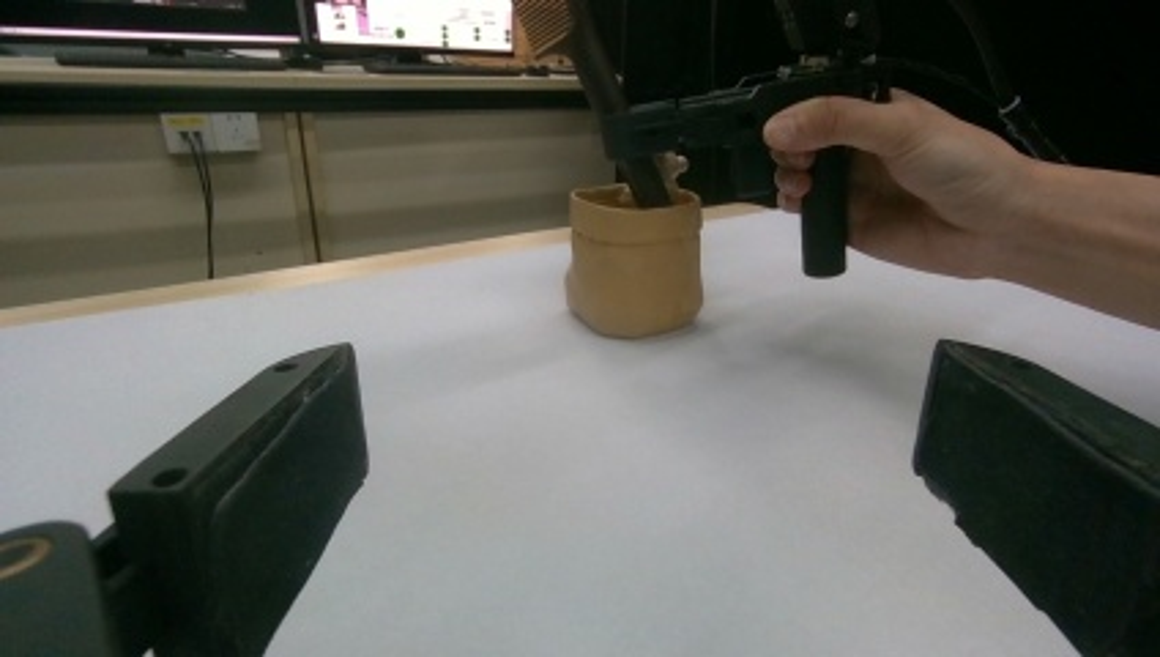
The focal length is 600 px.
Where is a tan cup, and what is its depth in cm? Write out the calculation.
Location: (630, 266)
Edge pixels: (573, 260), (699, 260)
Apparent size = 699 − 573 = 126 px
Real size ≈ 7.4 cm
Depth = focal length × real size / apparent size = 600 × 7.4 / 126 = 35.2 cm
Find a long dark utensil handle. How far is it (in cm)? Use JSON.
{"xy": [597, 67], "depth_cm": 30.6}
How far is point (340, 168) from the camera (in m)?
1.427
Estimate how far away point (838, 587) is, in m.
0.194
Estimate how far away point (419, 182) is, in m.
1.551
